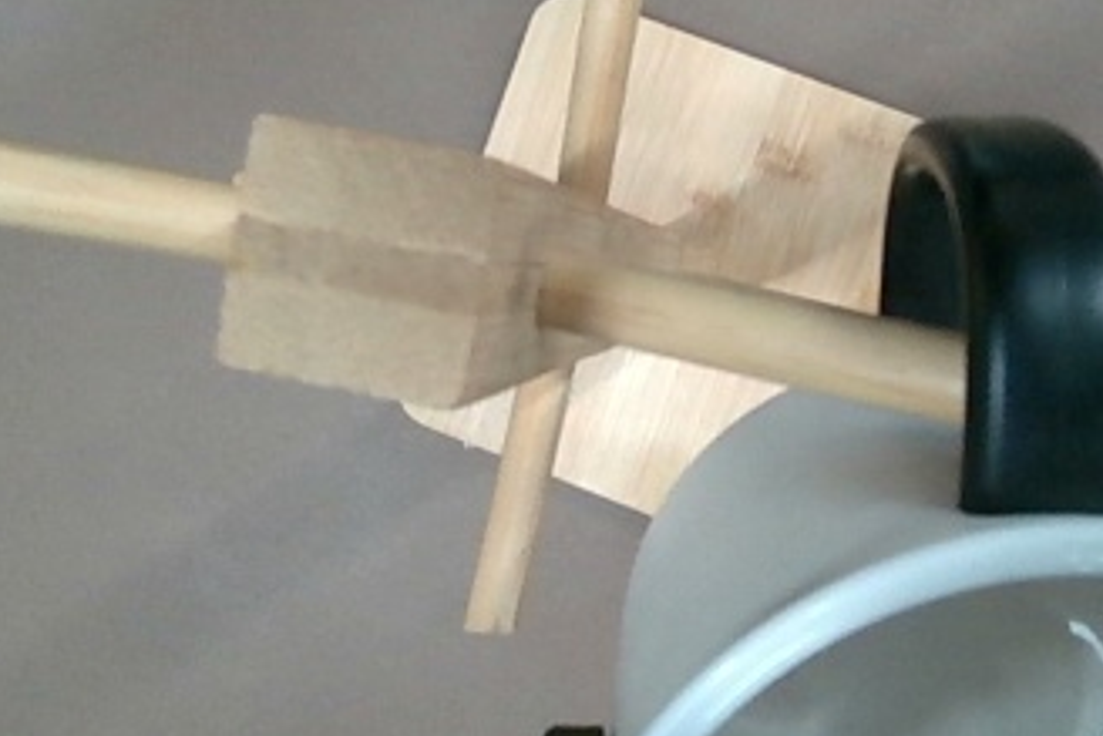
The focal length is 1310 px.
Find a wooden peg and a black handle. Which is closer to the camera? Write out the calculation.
Wooden peg: pixel (748, 327), depth ≈ 14.4 cm
Black handle: pixel (1034, 310), depth ≈ 11.7 cm
Comparison: 11.7 < 14.4
Closer: black handle
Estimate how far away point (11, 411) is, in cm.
49.0
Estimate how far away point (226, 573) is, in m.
0.485
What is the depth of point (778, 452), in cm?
16.8
